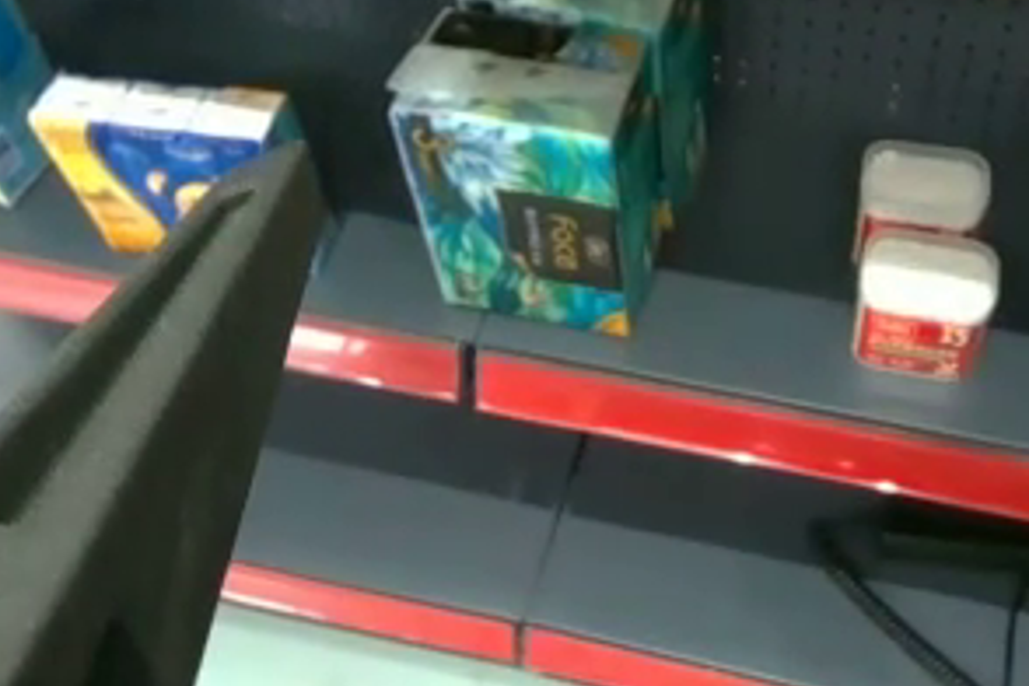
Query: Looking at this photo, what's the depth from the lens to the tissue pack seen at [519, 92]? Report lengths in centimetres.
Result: Around 62.2 cm.
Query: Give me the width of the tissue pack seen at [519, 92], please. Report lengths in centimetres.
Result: Around 15.1 cm.
